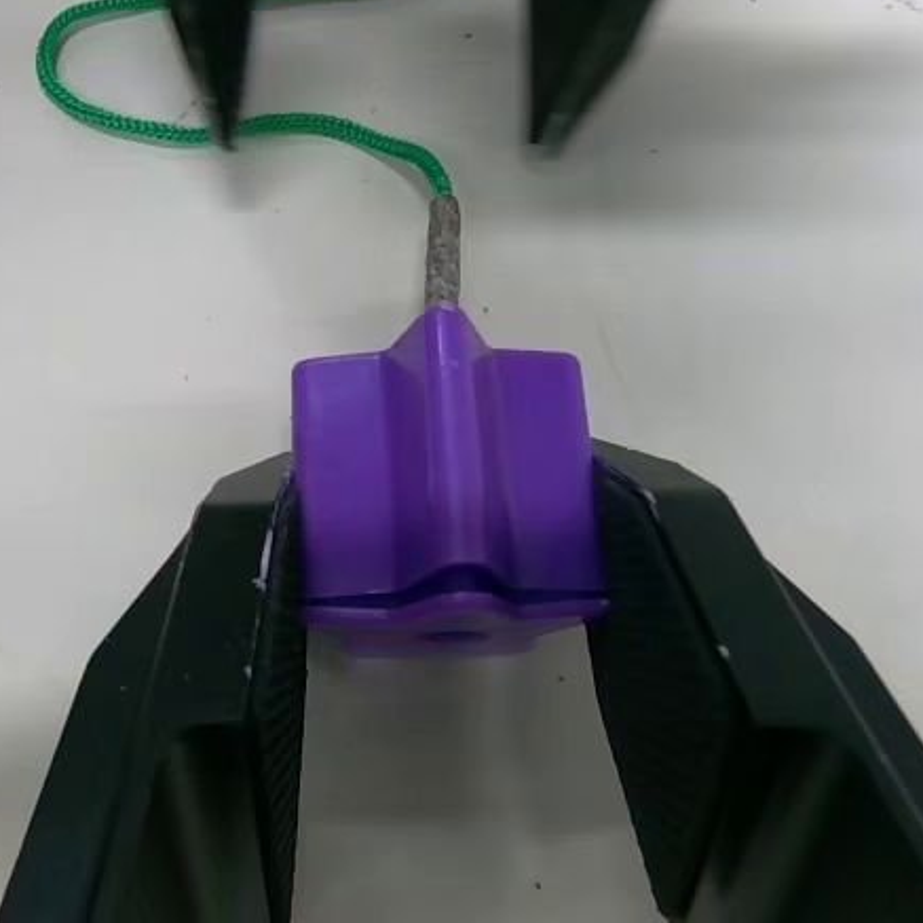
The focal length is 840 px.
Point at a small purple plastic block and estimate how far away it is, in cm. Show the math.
Position in the image: (444, 446)
Edges: (301, 490), (589, 471)
Apparent size = √((589 − 301)² + (490 − 471)²) = 289 px
Physical size ≈ 2.9 cm
Depth = focal length × physical size ÷ apparent size = 840 × 2.9 ÷ 289 = 8.4 cm
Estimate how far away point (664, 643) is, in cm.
6.8
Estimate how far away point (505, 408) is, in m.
0.084
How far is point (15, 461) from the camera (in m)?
0.109
